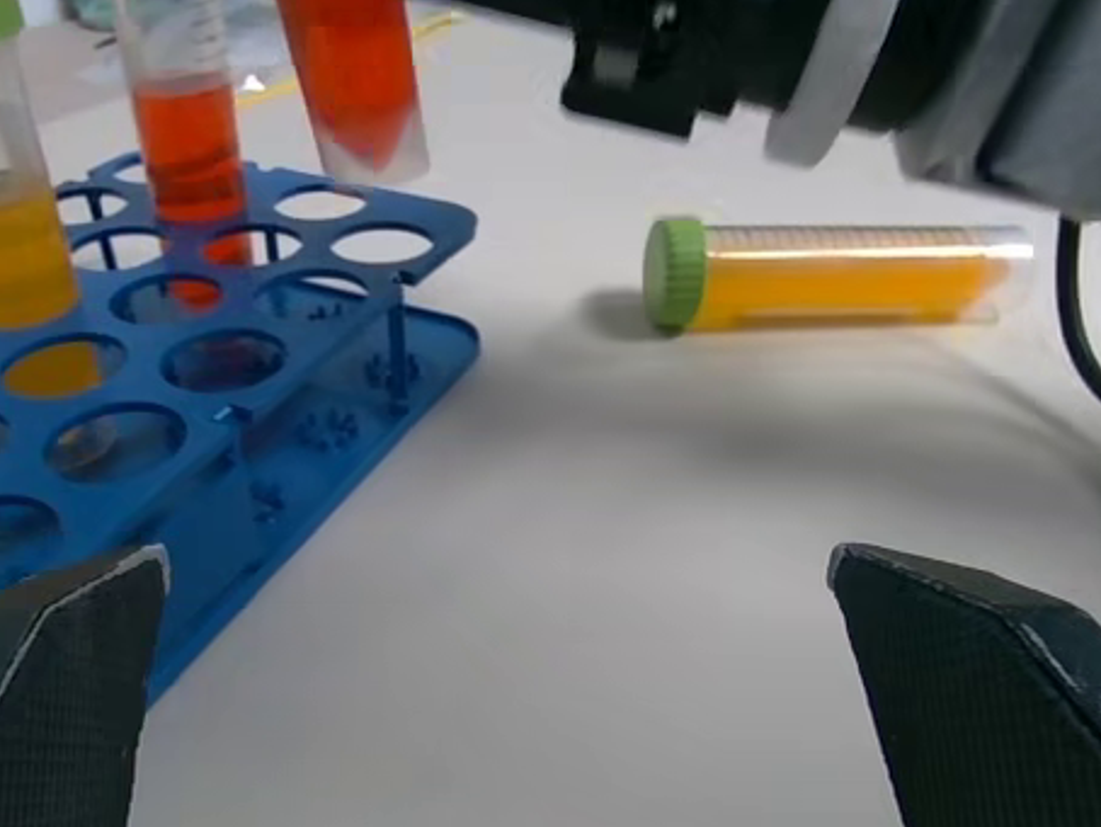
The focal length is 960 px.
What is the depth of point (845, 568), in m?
0.098
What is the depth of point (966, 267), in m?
0.300
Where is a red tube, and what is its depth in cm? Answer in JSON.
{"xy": [183, 129], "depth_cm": 27.4}
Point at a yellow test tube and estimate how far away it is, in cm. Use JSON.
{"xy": [837, 275], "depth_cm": 30.0}
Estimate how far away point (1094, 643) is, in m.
0.070
